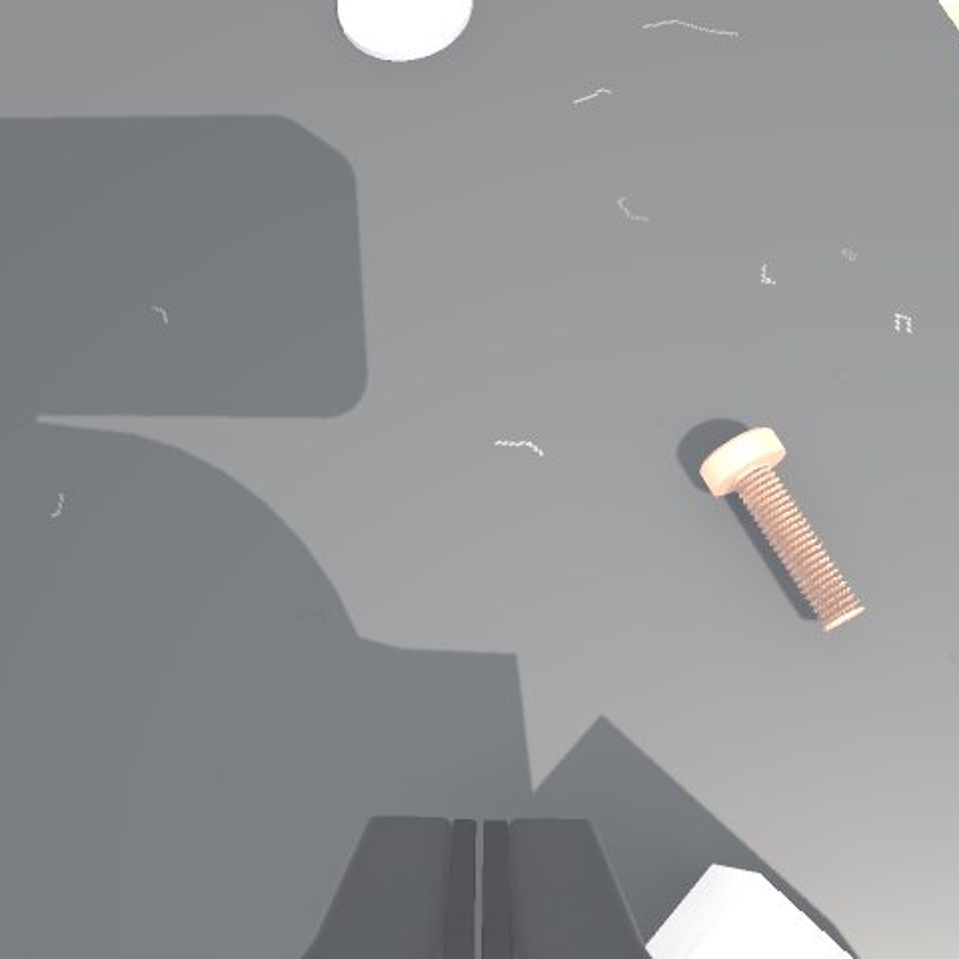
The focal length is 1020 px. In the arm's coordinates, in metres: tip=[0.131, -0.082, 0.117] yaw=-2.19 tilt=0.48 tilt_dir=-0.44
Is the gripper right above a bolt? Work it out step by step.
Bolt: at (780, 520)
Going straight down, the gripper lands at: (503, 891)
Gap right in the image ≈ 0.037 m
Gap up in the image ≈ 0.048 m
Image right, in the arm's axes = (cos(yaw), sin(yaw)) = (cos(-2.19), sin(-2.19)) = (-0.580, -0.814)
Image up, in the arm's axes = (-sin(yaw), cos(yaw)) = (0.814, -0.580)
Move = gap right × image right + gap up × image up = 0.037 × (-0.580, -0.814) + 0.048 × (0.814, -0.580) = (0.018, -0.058) m
Target = tip + move = (0.131, -0.082) + (0.018, -0.058) = (0.149, -0.140) m
Length of the move = √(0.018² + (-0.058)²) = 0.061 m
Lined up (within 0.02 m)? 0.061 ≥ 0.02, so no
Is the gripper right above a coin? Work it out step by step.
Coin: at (402, 24)
Going straight down, the gripper lands at: (503, 891)
Gap right in the image ≈ -0.018 m
Gap up in the image ≈ 0.139 m
Image right, in the arm's axes = (cos(yaw), sin(yaw)) = (cos(-2.19), sin(-2.19)) = (-0.580, -0.814)
Image up, in the arm's axes = (-sin(yaw), cos(yaw)) = (0.814, -0.580)
Move = gap right × image right + gap up × image up = -0.018 × (-0.580, -0.814) + 0.139 × (0.814, -0.580) = (0.124, -0.066) m
Target = tip + move = (0.131, -0.082) + (0.124, -0.066) = (0.255, -0.148) m
Length of the move = √(0.124² + (-0.066)²) = 0.140 m
Lined up (within 0.02 m)? 0.140 ≥ 0.02, so no
